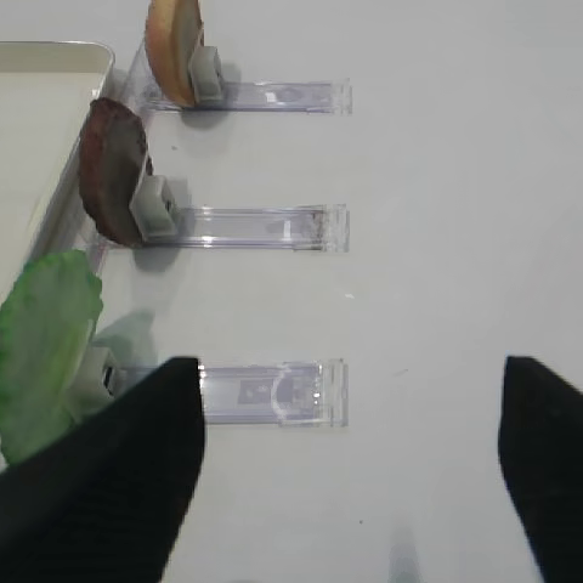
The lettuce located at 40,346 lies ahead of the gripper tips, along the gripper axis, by 13.8 cm.
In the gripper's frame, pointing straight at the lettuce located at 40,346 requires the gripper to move down.
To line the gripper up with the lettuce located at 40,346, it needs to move 14.2 cm to the left.
